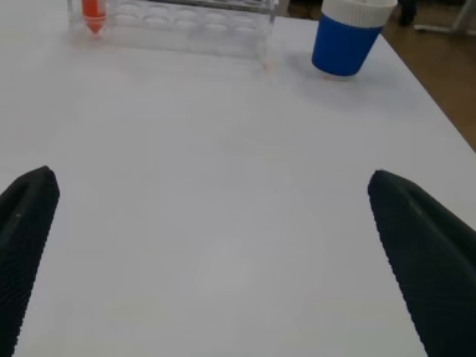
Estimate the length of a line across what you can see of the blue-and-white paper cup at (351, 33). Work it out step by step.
True size ≈ 8.6 cm
Edges: (340, 77), (359, 2)
Size in pixels = √((359 - 340)² + (77 - 2)²) = 77 px
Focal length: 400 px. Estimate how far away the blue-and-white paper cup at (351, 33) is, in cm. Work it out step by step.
Distance from the camera = focal length × true size / size in pixels = 400 × 8.6 / 77 = 44.7 cm
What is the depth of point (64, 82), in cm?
42.6
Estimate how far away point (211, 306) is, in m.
0.251
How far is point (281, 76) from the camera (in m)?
0.480
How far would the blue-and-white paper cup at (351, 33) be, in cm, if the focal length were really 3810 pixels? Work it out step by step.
Distance from the camera = focal length × true size / size in pixels = 3810 × 8.6 / 77 = 425.5 cm
